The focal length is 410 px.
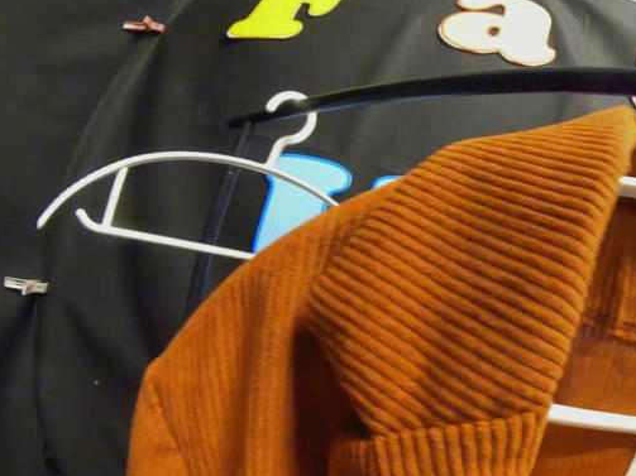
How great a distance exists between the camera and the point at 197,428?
11.7 centimetres

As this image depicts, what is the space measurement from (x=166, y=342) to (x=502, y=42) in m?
0.93

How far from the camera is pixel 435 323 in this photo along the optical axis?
0.275ft

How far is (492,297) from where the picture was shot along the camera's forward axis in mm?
79

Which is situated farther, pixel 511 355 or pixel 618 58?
pixel 618 58

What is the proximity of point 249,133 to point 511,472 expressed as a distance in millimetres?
483

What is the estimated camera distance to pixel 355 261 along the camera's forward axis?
100 millimetres

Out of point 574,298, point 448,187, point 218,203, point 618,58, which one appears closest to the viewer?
point 574,298

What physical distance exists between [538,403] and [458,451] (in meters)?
0.02

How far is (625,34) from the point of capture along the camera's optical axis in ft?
1.90

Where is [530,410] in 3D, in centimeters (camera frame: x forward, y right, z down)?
(6.6, 4.2, 4.0)

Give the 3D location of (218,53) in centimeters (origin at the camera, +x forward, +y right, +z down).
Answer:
(82.4, -25.3, -47.8)

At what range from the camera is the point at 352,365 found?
0.290 ft

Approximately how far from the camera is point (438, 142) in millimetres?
647

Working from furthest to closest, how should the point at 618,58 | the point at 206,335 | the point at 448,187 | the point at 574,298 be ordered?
1. the point at 618,58
2. the point at 206,335
3. the point at 448,187
4. the point at 574,298

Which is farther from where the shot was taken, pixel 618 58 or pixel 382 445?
pixel 618 58

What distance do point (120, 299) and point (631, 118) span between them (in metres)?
0.89

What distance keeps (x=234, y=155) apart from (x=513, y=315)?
46.0 centimetres

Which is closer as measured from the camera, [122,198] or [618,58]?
[618,58]

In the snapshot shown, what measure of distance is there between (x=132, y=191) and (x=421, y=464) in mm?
879

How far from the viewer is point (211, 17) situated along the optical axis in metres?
0.87

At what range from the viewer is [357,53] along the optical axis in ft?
2.38

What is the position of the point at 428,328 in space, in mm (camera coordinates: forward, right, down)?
(84, 24, 23)
